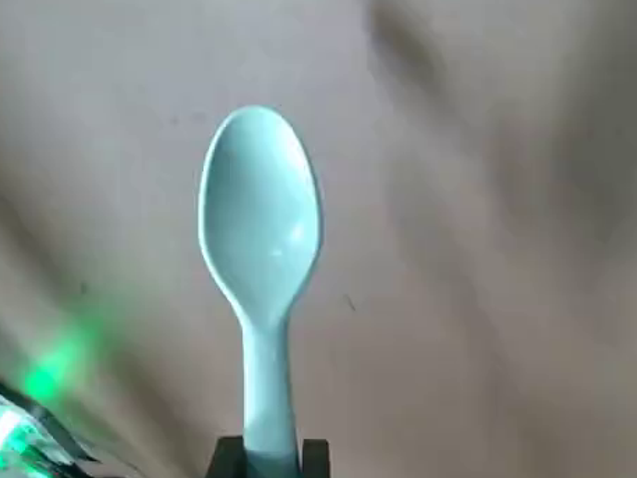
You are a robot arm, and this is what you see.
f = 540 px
Distance (the surface at (227, 208), the small spoon at (259, 230)): 1.1 centimeters.
distance camera to the small spoon at (259, 230): 14.5 centimeters.
sensor-to-surface at (530, 153) distance: 15.5 centimeters.
